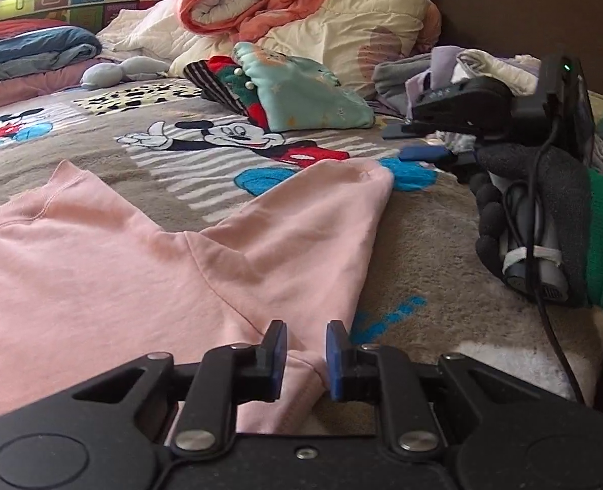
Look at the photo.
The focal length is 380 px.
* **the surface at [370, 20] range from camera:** 0.730 m
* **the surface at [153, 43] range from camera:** 1.053 m
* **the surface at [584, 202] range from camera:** 0.174 m
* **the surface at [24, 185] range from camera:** 0.323 m
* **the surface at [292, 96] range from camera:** 0.505 m
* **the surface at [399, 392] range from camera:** 0.076 m
